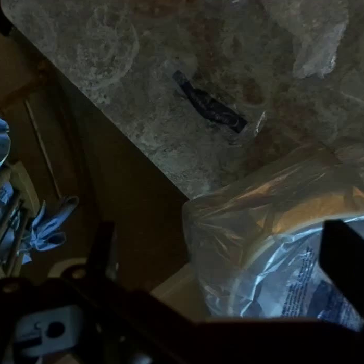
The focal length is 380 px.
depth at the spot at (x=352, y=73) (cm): 54.0
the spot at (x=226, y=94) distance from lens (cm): 56.1
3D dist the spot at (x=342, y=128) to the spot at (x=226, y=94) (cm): 17.2
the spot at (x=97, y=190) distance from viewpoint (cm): 121.7
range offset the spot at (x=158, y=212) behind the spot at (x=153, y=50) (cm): 69.0
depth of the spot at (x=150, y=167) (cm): 118.1
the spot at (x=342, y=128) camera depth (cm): 56.7
